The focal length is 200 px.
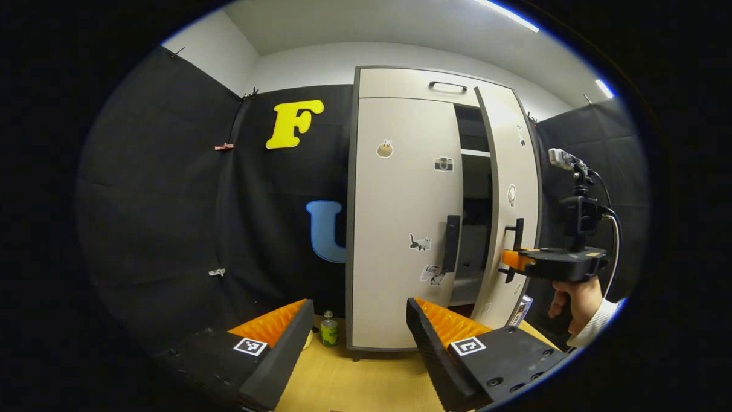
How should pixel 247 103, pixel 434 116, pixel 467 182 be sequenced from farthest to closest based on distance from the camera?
pixel 247 103
pixel 467 182
pixel 434 116

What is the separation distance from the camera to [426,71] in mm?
436

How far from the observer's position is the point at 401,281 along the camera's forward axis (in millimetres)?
435

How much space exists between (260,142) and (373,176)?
0.77 m

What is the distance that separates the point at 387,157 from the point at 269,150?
28.06 inches

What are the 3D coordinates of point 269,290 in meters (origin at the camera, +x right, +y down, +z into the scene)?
(-0.510, 0.509, 0.848)

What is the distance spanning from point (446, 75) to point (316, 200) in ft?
2.53

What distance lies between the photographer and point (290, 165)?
2.816 feet

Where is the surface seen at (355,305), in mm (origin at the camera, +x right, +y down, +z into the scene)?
(-25, 294, 444)

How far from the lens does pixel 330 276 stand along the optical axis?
0.85 m

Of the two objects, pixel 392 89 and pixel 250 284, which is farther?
pixel 250 284

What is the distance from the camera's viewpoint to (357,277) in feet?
1.45

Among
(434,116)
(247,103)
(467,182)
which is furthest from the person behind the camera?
(247,103)

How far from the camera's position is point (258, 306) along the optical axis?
0.82m

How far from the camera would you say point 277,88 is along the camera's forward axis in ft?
2.92

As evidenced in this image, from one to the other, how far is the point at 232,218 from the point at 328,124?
2.391ft

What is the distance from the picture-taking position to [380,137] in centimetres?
44.1

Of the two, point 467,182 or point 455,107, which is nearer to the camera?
point 455,107

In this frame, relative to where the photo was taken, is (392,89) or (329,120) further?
(329,120)

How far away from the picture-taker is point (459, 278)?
62.2cm

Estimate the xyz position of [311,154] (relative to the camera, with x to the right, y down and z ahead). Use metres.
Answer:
(-0.253, -0.275, 0.859)

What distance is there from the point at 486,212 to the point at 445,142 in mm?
496

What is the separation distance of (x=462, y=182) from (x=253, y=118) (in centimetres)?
110.2
